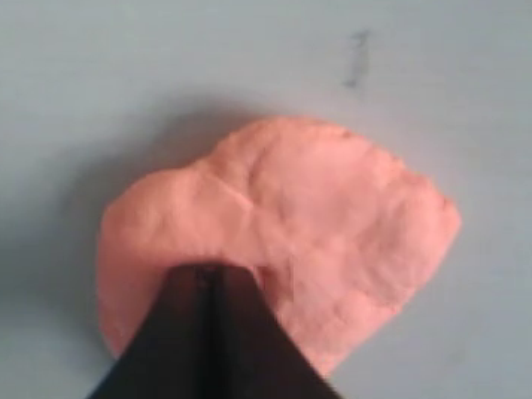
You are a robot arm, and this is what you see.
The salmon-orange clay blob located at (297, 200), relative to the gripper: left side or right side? Right.
